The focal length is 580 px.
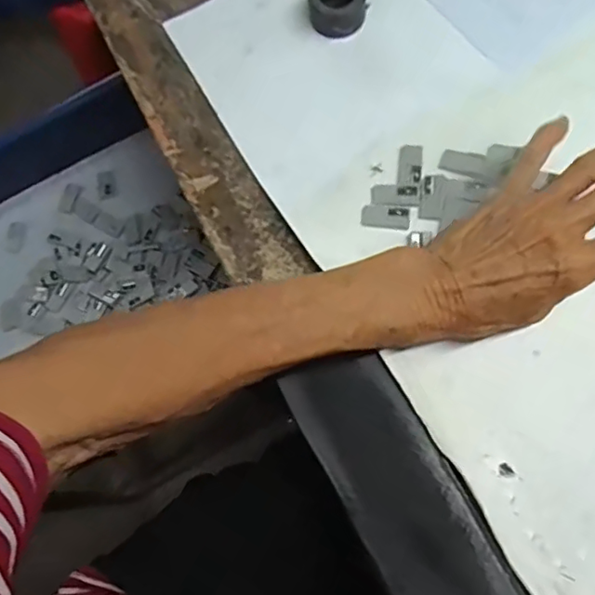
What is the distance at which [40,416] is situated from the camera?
222mm

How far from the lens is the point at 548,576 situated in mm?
283

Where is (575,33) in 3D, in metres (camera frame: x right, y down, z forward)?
(0.186, -0.176, 0.384)

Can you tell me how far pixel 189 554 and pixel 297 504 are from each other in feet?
0.36

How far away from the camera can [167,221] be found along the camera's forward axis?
21.84 inches

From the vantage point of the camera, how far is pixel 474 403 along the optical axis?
0.31 metres

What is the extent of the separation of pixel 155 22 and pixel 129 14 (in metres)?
0.02

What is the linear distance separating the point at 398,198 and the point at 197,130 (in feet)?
0.46

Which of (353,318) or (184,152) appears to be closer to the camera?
(353,318)

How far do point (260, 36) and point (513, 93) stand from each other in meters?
0.18

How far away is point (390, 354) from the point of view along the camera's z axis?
12.30 inches

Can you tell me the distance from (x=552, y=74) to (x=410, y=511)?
29.0 centimetres

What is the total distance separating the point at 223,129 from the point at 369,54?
11.0 cm

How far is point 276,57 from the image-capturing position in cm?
40.0

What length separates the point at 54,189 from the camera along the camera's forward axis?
57.4 centimetres

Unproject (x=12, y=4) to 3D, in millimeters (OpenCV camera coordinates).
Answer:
(-295, -304, 622)

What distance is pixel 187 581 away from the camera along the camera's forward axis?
524 millimetres

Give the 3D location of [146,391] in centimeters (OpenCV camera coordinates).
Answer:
(-6.3, 3.9, 24.3)

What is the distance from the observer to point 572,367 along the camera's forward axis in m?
0.32

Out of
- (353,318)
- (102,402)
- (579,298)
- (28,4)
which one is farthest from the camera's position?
(28,4)

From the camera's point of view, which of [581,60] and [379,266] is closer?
[379,266]

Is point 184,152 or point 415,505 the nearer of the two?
point 415,505

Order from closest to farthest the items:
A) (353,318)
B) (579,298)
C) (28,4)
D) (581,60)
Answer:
1. (353,318)
2. (579,298)
3. (581,60)
4. (28,4)
